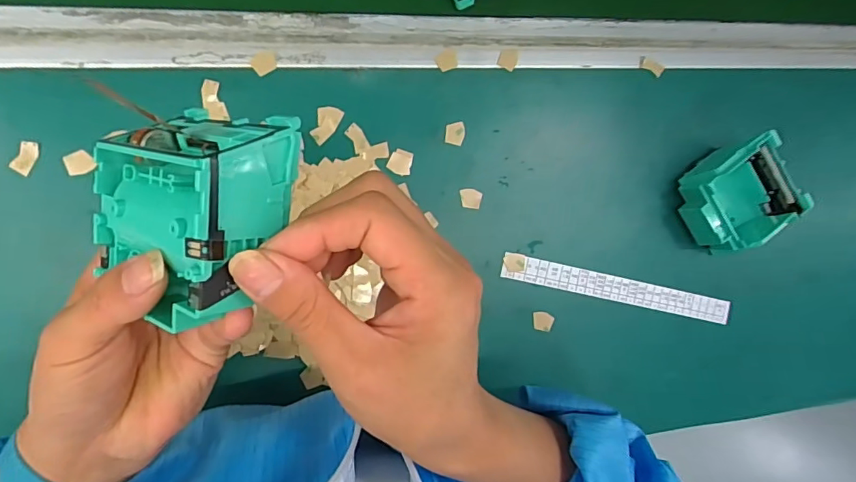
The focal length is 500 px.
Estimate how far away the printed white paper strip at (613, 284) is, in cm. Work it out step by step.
Edges: (502, 264), (729, 315)
Physical size ~ 18.8 cm
Size in pixels = sqrt((729 - 502)**2 + (315 - 264)**2) = 233 px
Depth = focal length * physical size / size in pixels = 500 * 18.8 / 233 = 40.3 cm
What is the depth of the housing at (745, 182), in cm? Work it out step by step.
Edges: (685, 225), (787, 173)
Physical size ~ 9.0 cm
Size in pixels = sqrt((787 - 685)**2 + (225 - 173)**2) = 114 px
Depth = focal length * physical size / size in pixels = 500 * 9.0 / 114 = 39.5 cm
